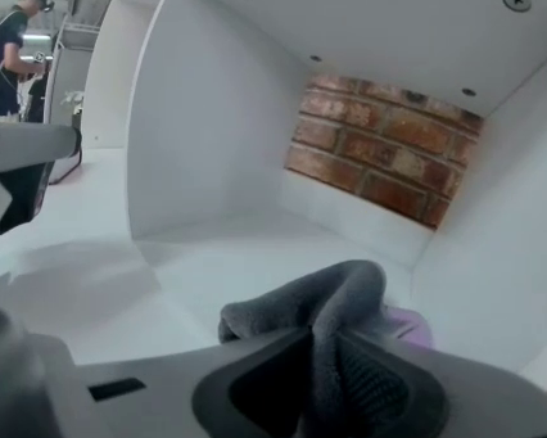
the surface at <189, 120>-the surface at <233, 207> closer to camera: The surface at <189, 120>
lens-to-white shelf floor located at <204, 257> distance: 20.0cm
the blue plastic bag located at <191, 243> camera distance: Can't see any blue plastic bag
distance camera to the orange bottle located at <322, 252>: Not in frame
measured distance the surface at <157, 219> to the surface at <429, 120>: 40.7cm
